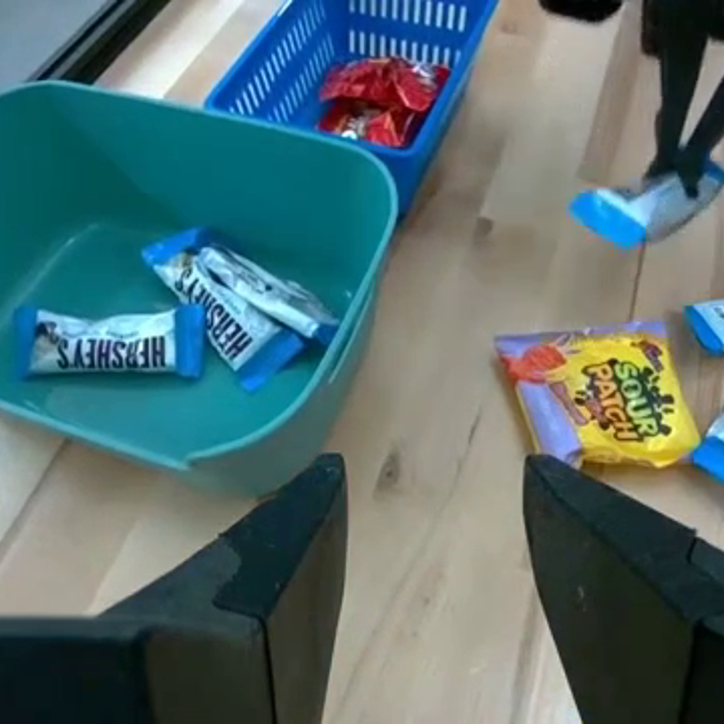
By how much should the gripper move forward to bring its tips level with the teal bin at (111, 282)? I need it in inches.
Answer:
about 8.9in
What two moves in the plane at right angles to the fingers would put the TCP in line with the blue basket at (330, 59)? I need it in inches.
Answer:
1.6in to the left, 3.9in up
am i left of the teal bin
Reply YES or NO.
Answer:
NO
How far should I advance the hand so its fingertips are level with the blue basket? I need it in inches.
Answer:
about 14.1in
